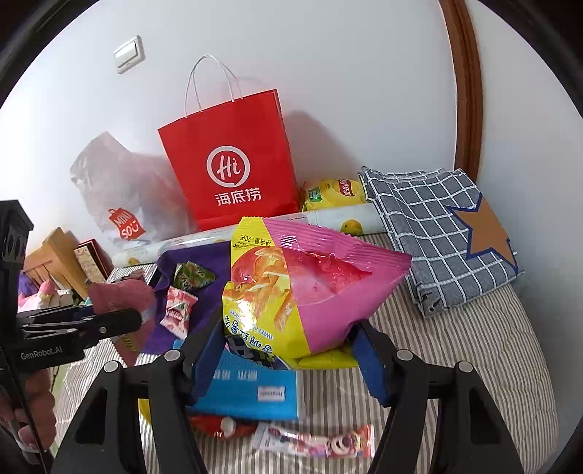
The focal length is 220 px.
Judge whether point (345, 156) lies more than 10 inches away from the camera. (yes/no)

yes

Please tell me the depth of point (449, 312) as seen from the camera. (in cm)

25.4 centimetres

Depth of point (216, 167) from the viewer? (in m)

0.379 metres

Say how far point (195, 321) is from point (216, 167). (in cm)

27.1 centimetres

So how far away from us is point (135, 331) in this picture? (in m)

0.141 metres

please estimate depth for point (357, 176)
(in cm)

50.9 centimetres

